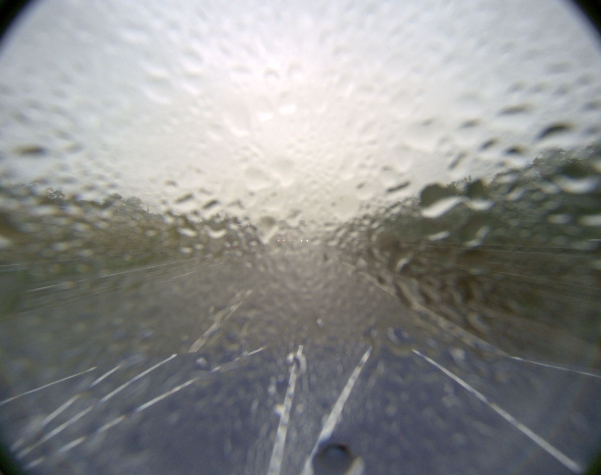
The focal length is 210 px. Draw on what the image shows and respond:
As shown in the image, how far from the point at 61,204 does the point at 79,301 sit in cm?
10115

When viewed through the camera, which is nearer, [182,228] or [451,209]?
[182,228]

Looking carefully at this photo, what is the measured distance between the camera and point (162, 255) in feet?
60.2

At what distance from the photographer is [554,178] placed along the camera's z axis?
26041mm

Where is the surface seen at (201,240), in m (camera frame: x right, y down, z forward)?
(-15.98, 0.05, 33.80)

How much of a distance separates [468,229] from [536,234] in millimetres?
9529

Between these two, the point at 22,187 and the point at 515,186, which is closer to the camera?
the point at 515,186

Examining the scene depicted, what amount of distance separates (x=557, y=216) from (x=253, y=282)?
36.9m

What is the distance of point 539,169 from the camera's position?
90.8 feet

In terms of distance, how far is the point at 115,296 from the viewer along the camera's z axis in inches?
247

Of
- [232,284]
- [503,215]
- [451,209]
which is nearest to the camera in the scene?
[232,284]

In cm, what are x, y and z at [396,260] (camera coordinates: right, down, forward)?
(404, 89, 904)

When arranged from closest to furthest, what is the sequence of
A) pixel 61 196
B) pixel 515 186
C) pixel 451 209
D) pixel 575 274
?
pixel 575 274
pixel 515 186
pixel 451 209
pixel 61 196

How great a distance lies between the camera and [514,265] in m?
4.16

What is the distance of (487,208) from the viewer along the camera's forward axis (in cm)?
3325

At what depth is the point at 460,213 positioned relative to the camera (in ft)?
127

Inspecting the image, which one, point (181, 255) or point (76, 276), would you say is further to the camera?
point (181, 255)

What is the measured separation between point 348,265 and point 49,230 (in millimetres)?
21651

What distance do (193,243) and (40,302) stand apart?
25.6 metres

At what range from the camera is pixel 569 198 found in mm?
23766

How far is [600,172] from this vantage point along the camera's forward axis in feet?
69.0

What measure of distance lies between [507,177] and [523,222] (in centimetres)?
651

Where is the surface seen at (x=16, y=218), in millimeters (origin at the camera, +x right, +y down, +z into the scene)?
(-20264, -1486, 14976)
